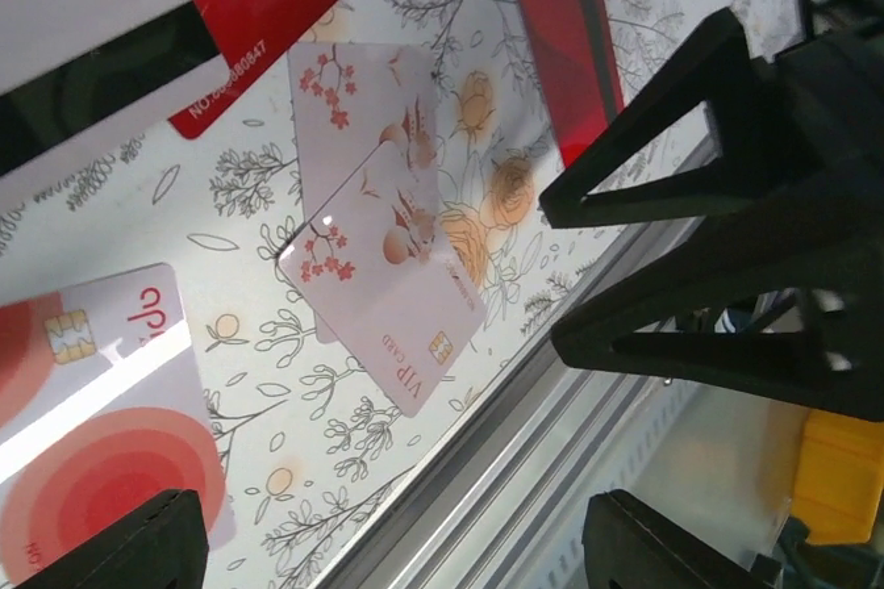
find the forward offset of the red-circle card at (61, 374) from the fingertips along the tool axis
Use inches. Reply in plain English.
In the gripper's forward direction, the gap from the tips to the red-circle card at (61, 374) measures 1.5 inches.
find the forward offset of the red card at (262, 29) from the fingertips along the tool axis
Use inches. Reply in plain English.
In the gripper's forward direction, the gap from the tips to the red card at (262, 29) measures 3.4 inches.
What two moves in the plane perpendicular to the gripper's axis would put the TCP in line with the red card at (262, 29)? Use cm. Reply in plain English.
In the gripper frame, pointing the fingers straight at the red card at (262, 29) calls for a shift of 3.4 centimeters to the left and 7.6 centimeters up.
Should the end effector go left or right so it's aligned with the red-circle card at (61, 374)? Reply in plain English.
Aligning the TCP with the red-circle card at (61, 374) requires a shift to the left.
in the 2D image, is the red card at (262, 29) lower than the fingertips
No.
